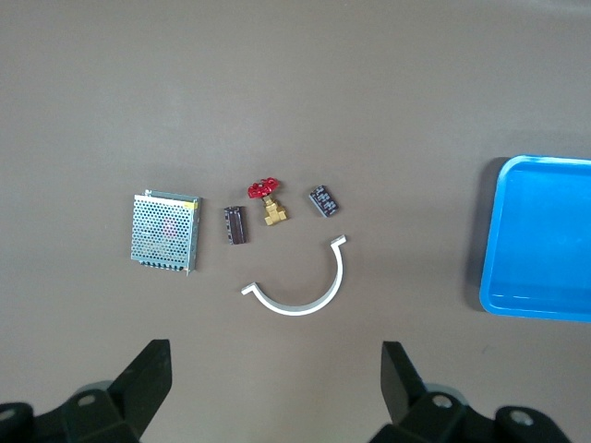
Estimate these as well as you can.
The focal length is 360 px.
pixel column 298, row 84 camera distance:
0.578 metres.
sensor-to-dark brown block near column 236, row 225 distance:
0.597 metres.
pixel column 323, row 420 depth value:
0.671 metres.
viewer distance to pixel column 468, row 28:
0.554 metres.
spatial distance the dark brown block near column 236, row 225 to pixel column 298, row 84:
0.251 metres.
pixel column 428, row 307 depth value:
0.628 metres.
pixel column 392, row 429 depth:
0.086 metres.
